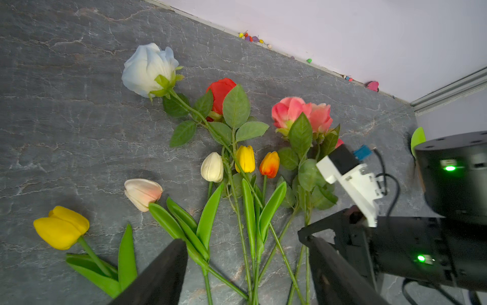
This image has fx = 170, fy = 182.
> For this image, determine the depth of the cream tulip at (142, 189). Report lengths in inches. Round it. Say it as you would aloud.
nine inches
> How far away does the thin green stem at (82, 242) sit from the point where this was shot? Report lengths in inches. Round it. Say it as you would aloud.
eight inches
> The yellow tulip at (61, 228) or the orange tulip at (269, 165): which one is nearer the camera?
the yellow tulip
